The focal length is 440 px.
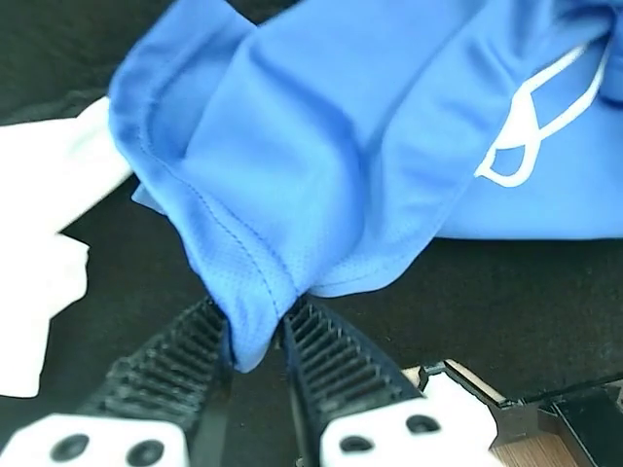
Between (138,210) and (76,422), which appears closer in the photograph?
(76,422)

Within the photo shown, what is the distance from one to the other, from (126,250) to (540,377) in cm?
23.2

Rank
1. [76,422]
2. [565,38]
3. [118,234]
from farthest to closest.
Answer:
[118,234]
[565,38]
[76,422]

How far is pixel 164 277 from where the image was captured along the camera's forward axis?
236 millimetres

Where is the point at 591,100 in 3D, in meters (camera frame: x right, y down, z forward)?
(0.115, -0.050, 0.176)

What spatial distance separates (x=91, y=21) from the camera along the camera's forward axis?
7.51 inches

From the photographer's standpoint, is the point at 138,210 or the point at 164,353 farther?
the point at 138,210

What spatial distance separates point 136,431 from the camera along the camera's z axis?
0.243 ft

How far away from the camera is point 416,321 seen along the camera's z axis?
0.232 meters

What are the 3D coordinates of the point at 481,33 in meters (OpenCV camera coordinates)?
(0.064, -0.069, 0.157)

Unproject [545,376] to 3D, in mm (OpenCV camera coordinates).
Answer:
(133, 81, 242)

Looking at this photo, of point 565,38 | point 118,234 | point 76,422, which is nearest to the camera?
point 76,422

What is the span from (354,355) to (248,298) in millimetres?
34

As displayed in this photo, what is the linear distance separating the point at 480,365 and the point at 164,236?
182mm

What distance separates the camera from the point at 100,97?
200 millimetres

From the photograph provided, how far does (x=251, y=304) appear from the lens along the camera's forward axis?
0.118m

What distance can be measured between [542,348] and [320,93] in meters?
0.183

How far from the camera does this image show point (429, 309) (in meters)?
0.230

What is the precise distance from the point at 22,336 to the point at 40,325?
0.011 m

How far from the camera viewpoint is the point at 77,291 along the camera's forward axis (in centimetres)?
23.5

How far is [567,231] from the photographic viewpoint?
18.5 centimetres

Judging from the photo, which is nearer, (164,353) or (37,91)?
(164,353)

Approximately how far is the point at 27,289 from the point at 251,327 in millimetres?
169
